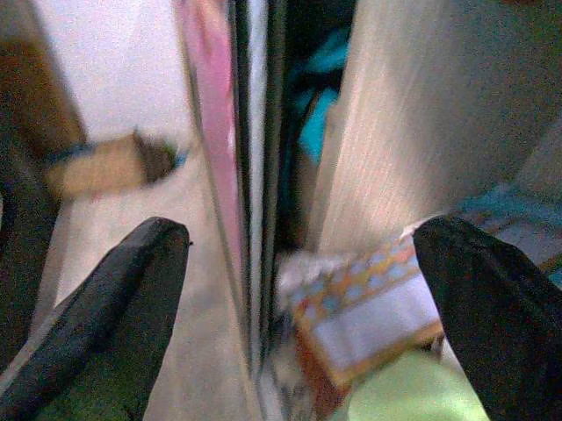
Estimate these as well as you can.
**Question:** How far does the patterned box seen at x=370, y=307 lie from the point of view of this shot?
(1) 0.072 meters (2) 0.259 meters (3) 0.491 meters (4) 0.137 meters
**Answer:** (3)

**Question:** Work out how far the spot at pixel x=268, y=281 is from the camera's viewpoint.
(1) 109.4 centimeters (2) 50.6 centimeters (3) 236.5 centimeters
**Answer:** (2)

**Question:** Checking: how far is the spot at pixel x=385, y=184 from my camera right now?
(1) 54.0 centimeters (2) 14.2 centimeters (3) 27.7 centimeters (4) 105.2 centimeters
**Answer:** (1)

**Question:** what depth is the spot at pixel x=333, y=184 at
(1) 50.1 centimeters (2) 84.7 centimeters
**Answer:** (1)

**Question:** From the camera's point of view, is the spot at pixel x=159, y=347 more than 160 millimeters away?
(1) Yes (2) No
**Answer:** (2)

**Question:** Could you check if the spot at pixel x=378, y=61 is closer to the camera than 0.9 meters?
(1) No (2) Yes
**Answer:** (2)

